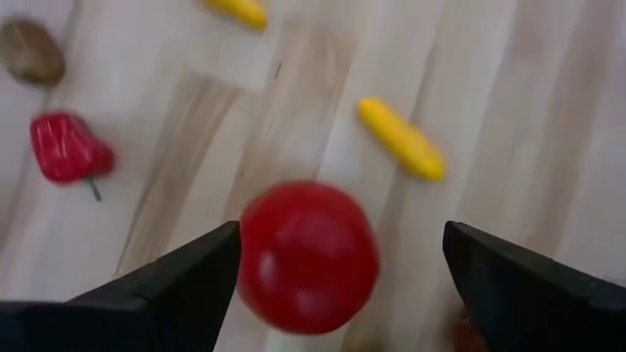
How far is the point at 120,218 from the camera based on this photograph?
16.4cm

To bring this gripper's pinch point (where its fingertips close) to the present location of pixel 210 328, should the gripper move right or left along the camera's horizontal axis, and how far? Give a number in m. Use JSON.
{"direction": "left", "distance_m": 0.038}

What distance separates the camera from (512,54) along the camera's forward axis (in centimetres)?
19.8

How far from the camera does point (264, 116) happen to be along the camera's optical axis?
174 mm

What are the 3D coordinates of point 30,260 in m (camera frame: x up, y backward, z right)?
(-0.041, -0.158, -0.143)

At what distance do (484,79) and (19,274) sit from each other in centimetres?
27.9

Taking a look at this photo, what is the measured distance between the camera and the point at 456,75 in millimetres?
193

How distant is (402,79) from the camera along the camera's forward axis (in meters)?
0.19

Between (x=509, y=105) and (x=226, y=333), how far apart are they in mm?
219

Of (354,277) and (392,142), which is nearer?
(354,277)

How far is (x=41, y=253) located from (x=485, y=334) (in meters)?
0.20

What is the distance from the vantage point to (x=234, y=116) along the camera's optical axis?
6.77 inches

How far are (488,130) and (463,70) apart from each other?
0.04m

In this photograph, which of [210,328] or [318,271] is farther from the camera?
[318,271]

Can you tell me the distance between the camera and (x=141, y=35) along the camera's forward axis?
163 mm

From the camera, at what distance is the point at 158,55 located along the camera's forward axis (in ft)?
0.54

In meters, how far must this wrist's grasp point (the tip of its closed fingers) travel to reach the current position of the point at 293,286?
0.03

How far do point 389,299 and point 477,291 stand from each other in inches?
4.33

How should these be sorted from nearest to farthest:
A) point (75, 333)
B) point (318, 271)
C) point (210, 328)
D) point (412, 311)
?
1. point (75, 333)
2. point (210, 328)
3. point (318, 271)
4. point (412, 311)

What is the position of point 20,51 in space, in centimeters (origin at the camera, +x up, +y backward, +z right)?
(5.7, -14.0, -13.1)

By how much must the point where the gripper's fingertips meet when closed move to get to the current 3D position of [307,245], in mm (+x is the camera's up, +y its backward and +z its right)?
(-8, -17, -13)

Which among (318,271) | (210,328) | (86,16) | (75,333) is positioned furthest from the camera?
(86,16)

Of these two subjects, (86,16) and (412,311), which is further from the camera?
(412,311)

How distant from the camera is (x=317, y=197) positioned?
0.467 ft

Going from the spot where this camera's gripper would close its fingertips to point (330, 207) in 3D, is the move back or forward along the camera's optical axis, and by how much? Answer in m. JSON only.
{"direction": "forward", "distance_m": 0.027}

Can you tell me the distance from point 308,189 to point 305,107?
0.175 feet

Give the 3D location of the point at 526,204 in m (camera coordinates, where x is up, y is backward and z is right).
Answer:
(-0.017, -0.203, 0.137)
